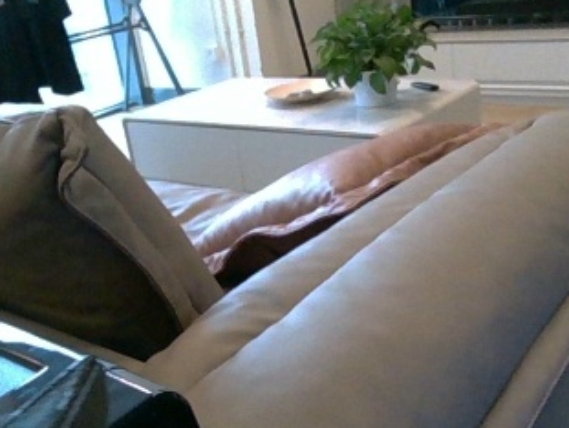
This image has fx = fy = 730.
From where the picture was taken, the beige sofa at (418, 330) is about 568 millimetres away.
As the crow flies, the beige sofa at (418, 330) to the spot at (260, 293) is 173 millimetres.
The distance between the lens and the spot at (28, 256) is 661 millimetres.
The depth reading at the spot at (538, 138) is 969 millimetres.
